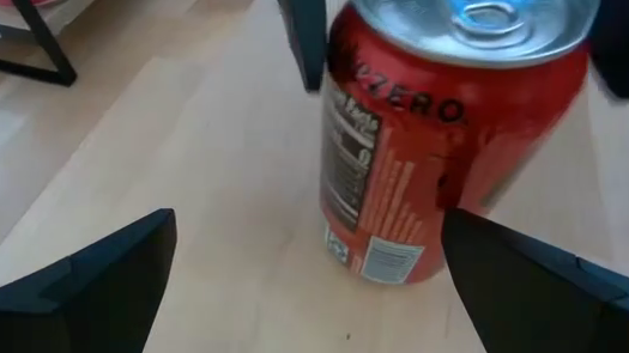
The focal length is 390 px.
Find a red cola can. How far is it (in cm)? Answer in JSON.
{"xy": [458, 50], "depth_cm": 8.3}
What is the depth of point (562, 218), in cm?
18.6
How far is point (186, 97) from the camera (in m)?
0.253
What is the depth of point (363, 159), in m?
0.109
